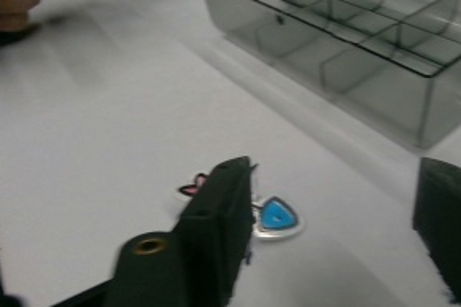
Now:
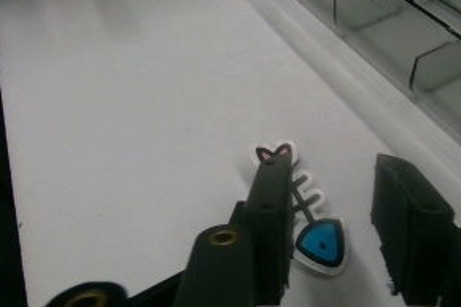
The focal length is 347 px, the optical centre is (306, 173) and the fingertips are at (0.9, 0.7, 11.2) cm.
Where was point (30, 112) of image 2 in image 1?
[4, 161]
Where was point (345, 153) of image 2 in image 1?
[279, 148]
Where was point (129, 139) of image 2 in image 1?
[95, 167]
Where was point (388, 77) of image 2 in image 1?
[309, 87]
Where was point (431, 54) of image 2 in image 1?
[333, 60]
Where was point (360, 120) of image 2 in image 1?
[288, 122]
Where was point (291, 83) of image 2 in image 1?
[230, 104]
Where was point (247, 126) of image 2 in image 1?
[196, 141]
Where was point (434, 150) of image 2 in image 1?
[351, 134]
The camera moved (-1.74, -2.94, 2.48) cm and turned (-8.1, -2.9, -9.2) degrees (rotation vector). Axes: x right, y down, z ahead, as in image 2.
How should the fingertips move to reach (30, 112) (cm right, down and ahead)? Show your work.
Match in image 1: (4, 161)
Lens distortion: small
Without the rotation = (4, 161) rotated by (8.1, 2.9, 9.2) degrees = (36, 67)
Parallax in y = 67 - 112 = -45 px
Pixels from centre = 67 - 173 = -106 px
Depth = (focal length · move down - pixels from centre · move ahead) / parallax = (347 · (-2.94) - (-106) · 2.48) / (-45) = (-1020.18 - (-262.88)) / (-45) = -757.3 / (-45) = 16.8 cm
Right of the camera = (x - centre x) · depth / focal length = (30 - 306) · 16.8 / 347 = -13.4 cm
Down from the camera = (y - centre y) · depth / focal length = (112 - 173) · 16.8 / 347 = -3.0 cm
Offset = (right, down, depth) - fingertips = (-13.4, -3.0, 16.8) - (0.9, 0.7, 11.2) = (-14.3, -3.7, 5.6) cm
Between the fingers? no
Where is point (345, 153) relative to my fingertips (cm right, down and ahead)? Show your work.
Match in image 1: (279, 148)
Lens distortion: small
Without the rotation = (279, 148) rotated by (8.1, 2.9, 9.2) degrees = (305, 95)
Parallax in y = 95 - 153 = -58 px
Pixels from centre = 95 - 173 = -78 px
Depth = (focal length · move down - pixels from centre · move ahead) / parallax = (347 · (-2.94) - (-78) · 2.48) / (-58) = (-1020.18 - (-193.44)) / (-58) = -826.74 / (-58) = 14.3 cm
Right of the camera = (x - centre x) · depth / focal length = (345 - 306) · 14.3 / 347 = 1.6 cm
Down from the camera = (y - centre y) · depth / focal length = (153 - 173) · 14.3 / 347 = -0.8 cm
Offset = (right, down, depth) - fingertips = (1.6, -0.8, 14.3) - (0.9, 0.7, 11.2) = (0.7, -1.5, 3.1) cm
Between the fingers? no
